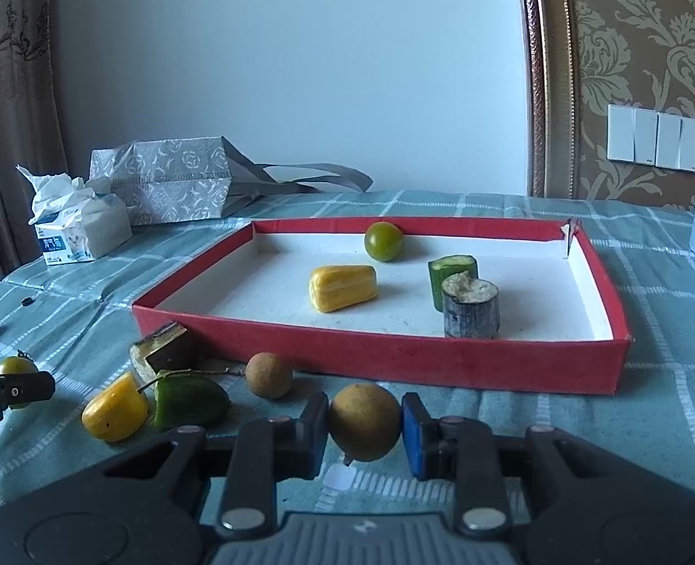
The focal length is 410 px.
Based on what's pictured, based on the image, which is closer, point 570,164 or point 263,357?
point 263,357

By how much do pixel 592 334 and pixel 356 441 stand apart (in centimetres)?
18.8

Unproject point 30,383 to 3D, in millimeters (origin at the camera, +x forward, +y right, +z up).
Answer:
(183, -188, -56)

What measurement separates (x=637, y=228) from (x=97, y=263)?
0.678 m

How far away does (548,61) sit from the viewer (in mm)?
494

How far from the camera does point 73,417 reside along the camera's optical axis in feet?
0.689

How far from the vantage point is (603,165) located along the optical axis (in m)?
0.538

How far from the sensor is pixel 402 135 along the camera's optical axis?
0.709m

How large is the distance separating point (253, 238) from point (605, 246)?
0.361 metres

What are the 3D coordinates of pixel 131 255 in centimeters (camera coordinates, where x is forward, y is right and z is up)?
(48.6, -28.3, 3.7)

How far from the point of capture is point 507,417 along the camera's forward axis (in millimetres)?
183

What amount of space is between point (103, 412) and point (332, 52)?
2.346 ft

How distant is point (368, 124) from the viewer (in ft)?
2.372

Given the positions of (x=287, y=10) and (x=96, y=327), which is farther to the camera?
(x=287, y=10)

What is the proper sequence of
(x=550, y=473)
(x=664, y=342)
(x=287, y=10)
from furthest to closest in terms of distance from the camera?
(x=287, y=10) > (x=664, y=342) > (x=550, y=473)

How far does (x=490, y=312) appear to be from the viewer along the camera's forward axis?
230 mm

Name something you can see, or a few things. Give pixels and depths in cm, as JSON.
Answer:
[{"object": "short cucumber stub", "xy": [448, 269], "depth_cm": 25.9}, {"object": "red tray", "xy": [390, 355], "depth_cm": 20.7}, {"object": "green stemmed fruit", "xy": [269, 376], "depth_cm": 20.8}, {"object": "small tan longan", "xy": [364, 422], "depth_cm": 11.9}, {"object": "yellow chunk", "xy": [114, 408], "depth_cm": 18.4}]

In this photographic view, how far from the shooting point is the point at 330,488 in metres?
0.161
